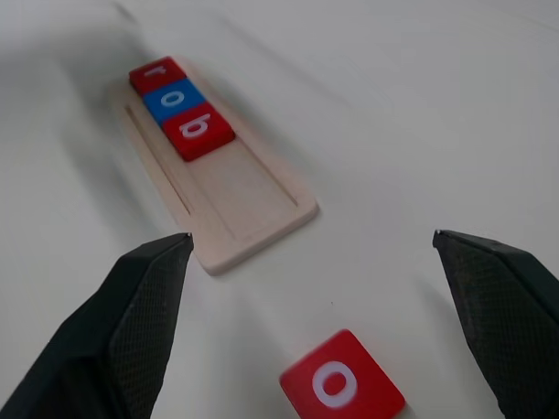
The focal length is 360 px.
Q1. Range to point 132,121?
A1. 21.8 cm.

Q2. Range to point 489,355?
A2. 7.8 cm.

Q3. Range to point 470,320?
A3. 8.6 cm.

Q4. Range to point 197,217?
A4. 17.5 cm.

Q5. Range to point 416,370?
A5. 13.0 cm.

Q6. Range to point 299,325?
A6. 14.5 cm.

